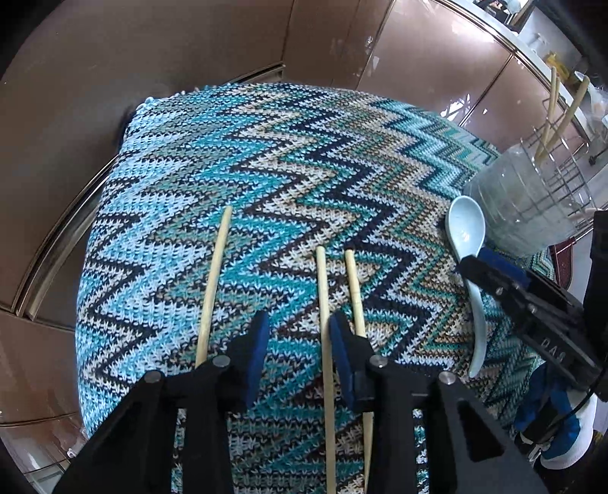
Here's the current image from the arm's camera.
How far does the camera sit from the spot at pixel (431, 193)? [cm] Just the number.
18.6
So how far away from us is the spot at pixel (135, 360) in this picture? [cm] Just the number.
9.9
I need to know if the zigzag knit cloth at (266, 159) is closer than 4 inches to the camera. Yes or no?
no
